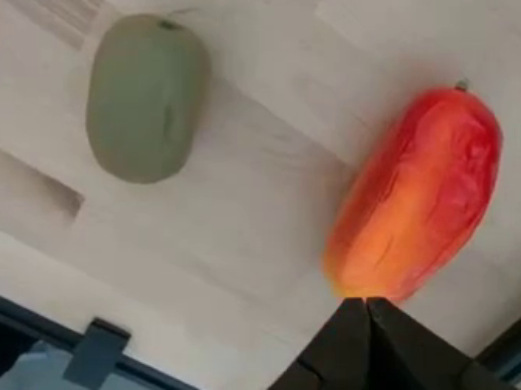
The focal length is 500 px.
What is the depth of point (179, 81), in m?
0.19
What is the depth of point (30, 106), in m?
0.24
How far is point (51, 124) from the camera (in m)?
0.24
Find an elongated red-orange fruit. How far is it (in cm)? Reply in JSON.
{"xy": [413, 211], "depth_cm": 21.1}
